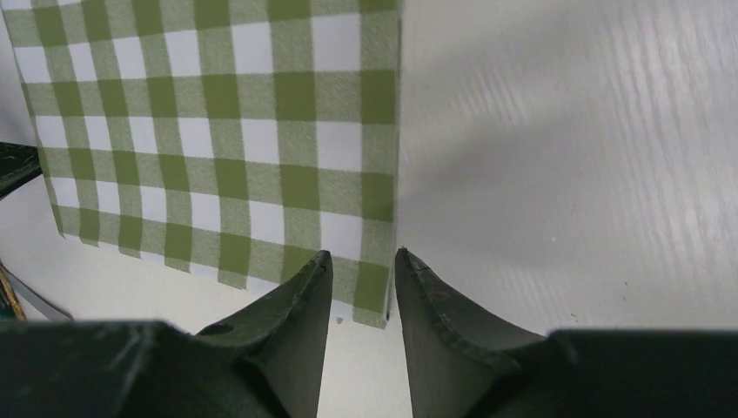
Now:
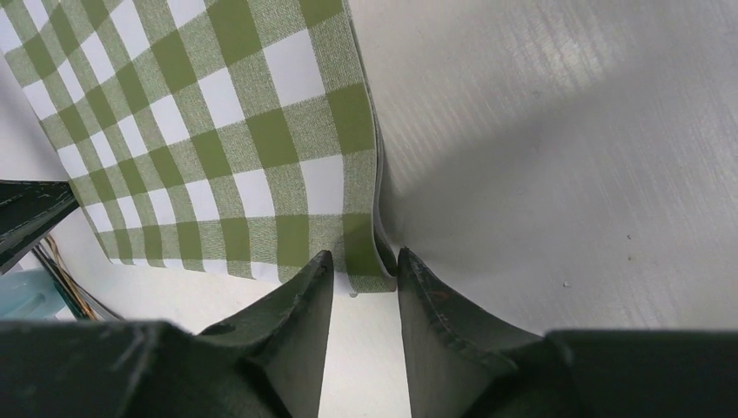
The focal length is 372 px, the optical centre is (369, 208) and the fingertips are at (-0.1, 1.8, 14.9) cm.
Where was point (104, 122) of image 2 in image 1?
[112, 111]
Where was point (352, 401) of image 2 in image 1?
[344, 405]
